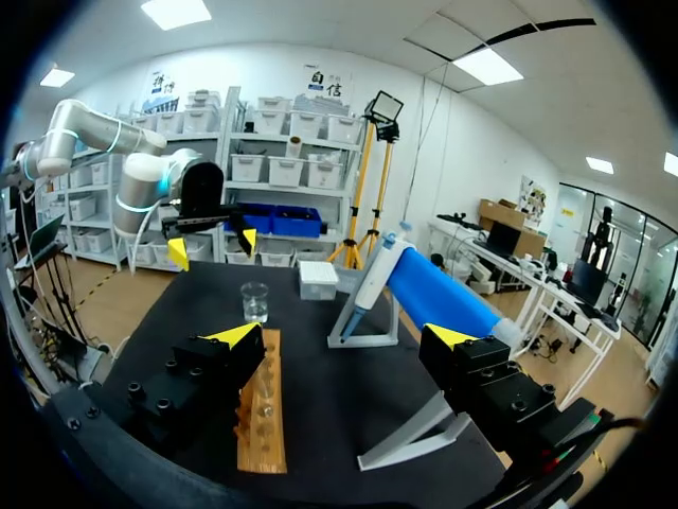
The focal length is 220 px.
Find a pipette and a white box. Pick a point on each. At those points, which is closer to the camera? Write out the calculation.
Pipette: pixel (373, 276), depth ≈ 32.5 cm
White box: pixel (319, 278), depth ≈ 62.3 cm
Depths: 32.5 < 62.3
Closer: pipette
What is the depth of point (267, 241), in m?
2.119
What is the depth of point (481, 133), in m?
2.526
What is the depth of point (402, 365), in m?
0.423
